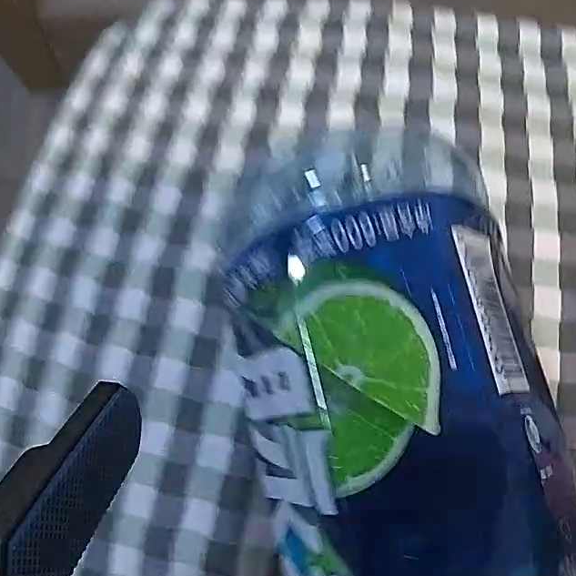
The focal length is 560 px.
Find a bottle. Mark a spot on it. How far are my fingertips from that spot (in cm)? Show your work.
Where the fingertips would meet: pixel (368, 376), depth ≈ 13.1 cm
Bottle: pixel (417, 471), depth ≈ 9.0 cm
Forward = object depth - fingertip depth = 9.0 - 13.1 = -4.1 cm
Right of the fingertips ≈ 0.8 cm
Down from the fingertips ≈ 0.7 cm
Total distance = √(forward² + right² + down²) = √((-4.1)² + 0.8² + 0.7²) = 4.2 cm
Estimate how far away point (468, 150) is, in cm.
19.6
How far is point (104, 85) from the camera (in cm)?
20.9
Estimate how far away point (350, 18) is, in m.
0.226
